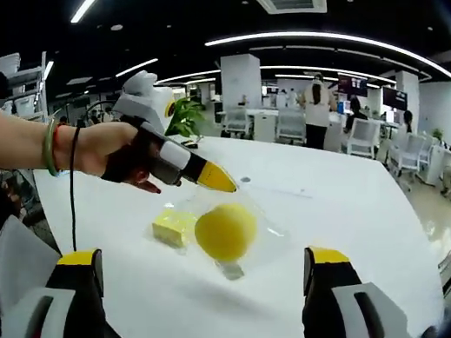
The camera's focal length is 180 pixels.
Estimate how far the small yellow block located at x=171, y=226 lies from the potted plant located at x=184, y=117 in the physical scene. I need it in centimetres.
61.5
